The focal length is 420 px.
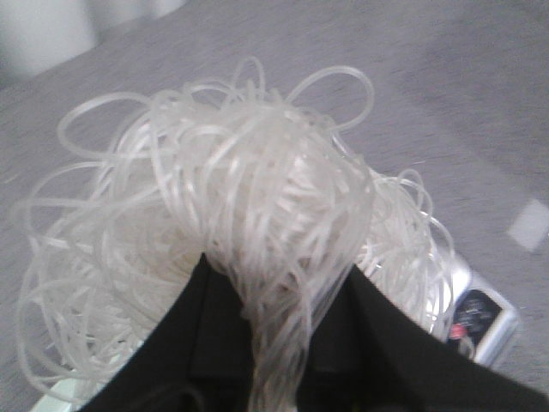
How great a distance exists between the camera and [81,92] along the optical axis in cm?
45.3

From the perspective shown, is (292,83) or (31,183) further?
(292,83)

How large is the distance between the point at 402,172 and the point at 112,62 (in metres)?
0.345

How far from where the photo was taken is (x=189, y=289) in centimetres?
9.4

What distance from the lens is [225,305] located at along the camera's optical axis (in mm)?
90

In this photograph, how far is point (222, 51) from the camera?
1.678ft

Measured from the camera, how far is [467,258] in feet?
1.323

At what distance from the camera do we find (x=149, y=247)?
142 millimetres

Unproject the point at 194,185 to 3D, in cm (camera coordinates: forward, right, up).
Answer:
(11.1, -2.1, 0.0)

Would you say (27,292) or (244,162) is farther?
(27,292)

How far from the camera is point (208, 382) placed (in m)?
0.072

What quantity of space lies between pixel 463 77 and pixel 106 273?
1.631ft

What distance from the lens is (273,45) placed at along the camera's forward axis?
0.526 m

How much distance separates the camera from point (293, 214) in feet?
0.334

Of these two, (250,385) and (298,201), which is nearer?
(250,385)

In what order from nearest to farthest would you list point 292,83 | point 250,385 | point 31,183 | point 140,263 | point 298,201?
1. point 250,385
2. point 298,201
3. point 140,263
4. point 31,183
5. point 292,83

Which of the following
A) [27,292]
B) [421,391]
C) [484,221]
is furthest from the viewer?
[484,221]

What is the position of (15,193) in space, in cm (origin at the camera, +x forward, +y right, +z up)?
(38.4, -23.5, -0.6)

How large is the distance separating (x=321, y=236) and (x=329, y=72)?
436 millimetres

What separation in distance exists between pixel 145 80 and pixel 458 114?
0.365 metres

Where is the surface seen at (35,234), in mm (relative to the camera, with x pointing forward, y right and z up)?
(362, -204, -41)

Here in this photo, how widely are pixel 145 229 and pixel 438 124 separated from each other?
0.426 meters

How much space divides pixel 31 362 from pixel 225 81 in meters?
0.328
